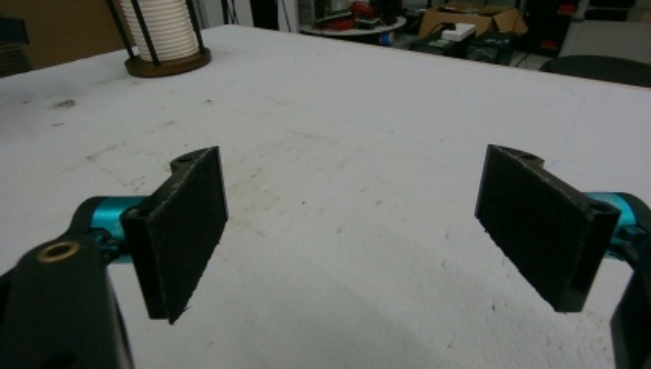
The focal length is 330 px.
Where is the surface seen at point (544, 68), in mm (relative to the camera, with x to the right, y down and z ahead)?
(638, -338, 959)

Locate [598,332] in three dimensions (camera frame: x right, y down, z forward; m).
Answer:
(0.104, 0.056, 0.126)

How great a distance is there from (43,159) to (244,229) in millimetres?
195

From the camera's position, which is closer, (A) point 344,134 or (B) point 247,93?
(A) point 344,134

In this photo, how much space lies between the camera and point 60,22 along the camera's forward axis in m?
1.15

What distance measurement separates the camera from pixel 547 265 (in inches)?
3.19

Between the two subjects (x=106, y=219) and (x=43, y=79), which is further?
(x=43, y=79)

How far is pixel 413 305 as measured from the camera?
140 mm

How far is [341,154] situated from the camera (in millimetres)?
238

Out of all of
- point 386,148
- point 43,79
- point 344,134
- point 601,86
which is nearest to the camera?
point 386,148

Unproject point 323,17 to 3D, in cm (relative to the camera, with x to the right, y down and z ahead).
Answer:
(-1.0, -131.0, 259.9)

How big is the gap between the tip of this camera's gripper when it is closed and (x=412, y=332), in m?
0.06

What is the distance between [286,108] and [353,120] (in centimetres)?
6.8

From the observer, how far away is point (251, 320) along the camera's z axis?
13.8 centimetres

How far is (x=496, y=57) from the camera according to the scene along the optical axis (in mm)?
1458

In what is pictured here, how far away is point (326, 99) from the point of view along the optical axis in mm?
320

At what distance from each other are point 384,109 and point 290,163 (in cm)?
11.1

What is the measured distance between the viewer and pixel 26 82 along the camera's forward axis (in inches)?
16.10

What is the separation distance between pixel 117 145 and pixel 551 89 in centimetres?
38.5

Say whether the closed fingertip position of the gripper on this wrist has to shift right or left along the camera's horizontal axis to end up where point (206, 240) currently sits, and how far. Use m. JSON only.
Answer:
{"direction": "left", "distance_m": 0.041}

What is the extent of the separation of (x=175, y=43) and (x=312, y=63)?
170mm

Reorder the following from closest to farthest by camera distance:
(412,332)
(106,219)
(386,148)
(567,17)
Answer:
(106,219)
(412,332)
(386,148)
(567,17)

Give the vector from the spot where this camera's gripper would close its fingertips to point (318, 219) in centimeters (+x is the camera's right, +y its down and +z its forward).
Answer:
(-1.2, 1.1, 7.3)

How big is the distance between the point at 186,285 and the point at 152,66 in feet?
1.31

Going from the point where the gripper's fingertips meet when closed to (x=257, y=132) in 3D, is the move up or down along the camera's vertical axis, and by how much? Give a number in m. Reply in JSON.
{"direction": "up", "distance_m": 0.051}

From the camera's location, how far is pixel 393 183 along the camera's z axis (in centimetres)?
20.8
